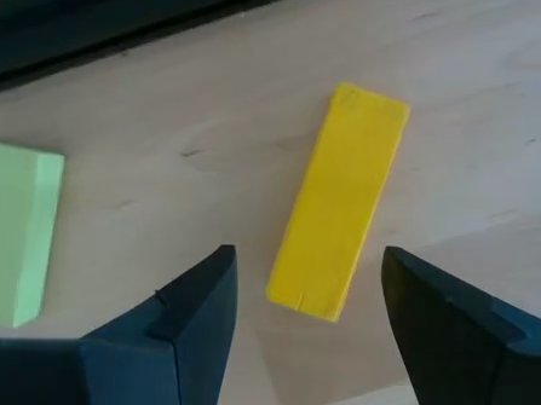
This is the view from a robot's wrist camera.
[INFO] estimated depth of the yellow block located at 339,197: 4.9 in.
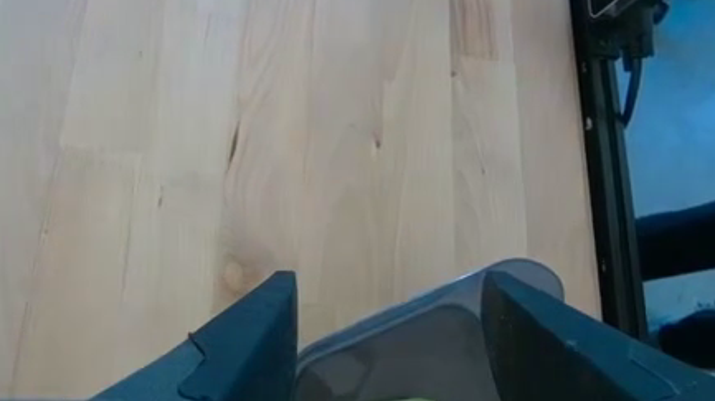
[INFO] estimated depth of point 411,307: 11.9 in.
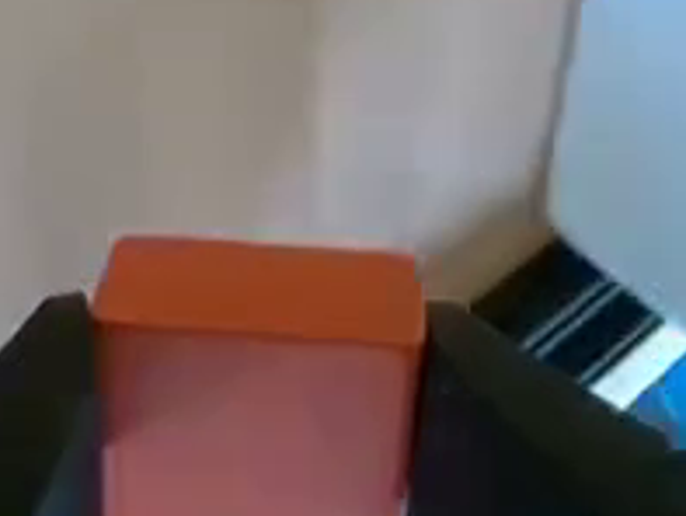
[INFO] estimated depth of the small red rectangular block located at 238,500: 4.3 in.
